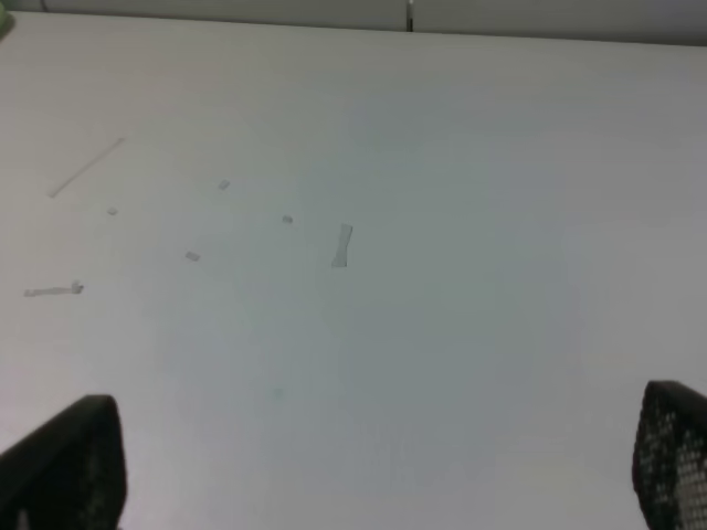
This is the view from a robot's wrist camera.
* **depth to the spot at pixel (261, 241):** 47.0 centimetres
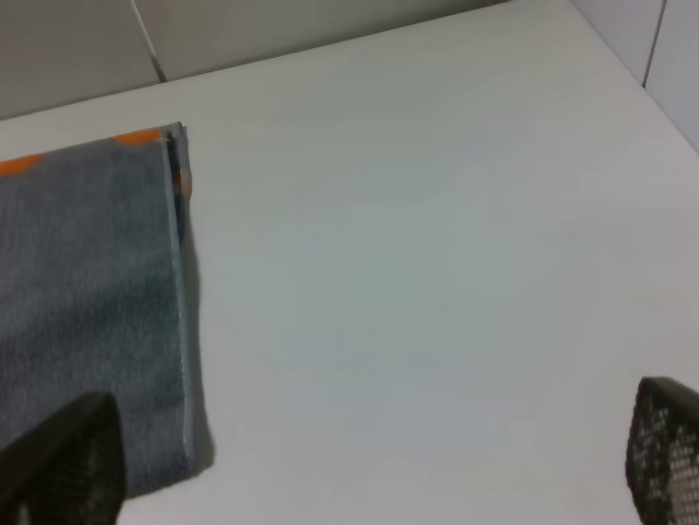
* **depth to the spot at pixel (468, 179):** 51.0 centimetres
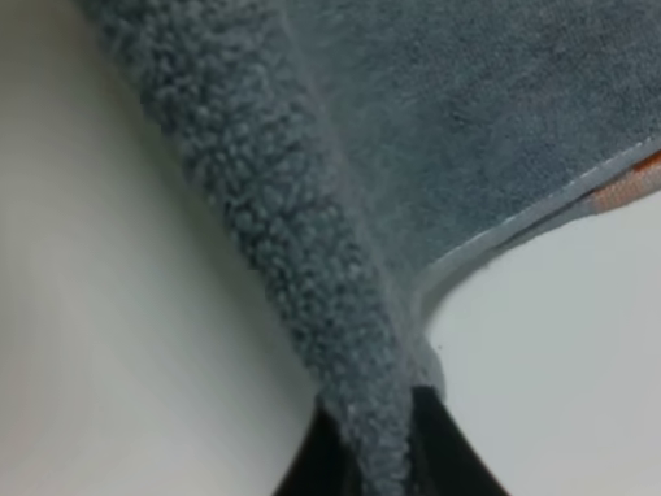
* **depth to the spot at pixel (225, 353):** 25.0 centimetres
